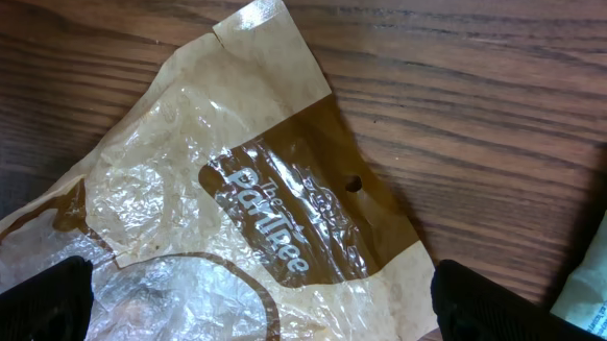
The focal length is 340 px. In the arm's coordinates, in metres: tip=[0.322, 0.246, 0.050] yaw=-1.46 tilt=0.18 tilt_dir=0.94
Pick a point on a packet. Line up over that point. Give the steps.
Packet: pixel (229, 215)
Where the gripper would land: (284, 207)
Offset right in the picture ≈ -0.023 m
Offset up in the picture ≈ -0.006 m
Picture right, in the arm's axes = (cos(yaw), sin(yaw)) = (cos(-1.46), sin(-1.46)) = (0.111, -0.994)
Picture up, in the arm's axes = (-sin(yaw), cos(yaw)) = (0.994, 0.111)
Move = offset right × picture right + offset up × picture up = -0.023 × (0.111, -0.994) + (-0.006) × (0.994, 0.111) = (-0.009, 0.022) m
Goal = tip + move = (0.322, 0.246) + (-0.009, 0.022) = (0.313, 0.268) m
Length of the move = √((-0.009)² + 0.022²) = 0.024 m
Lined up before the move (within 0.02 m)? 0.024 ≥ 0.02, so no
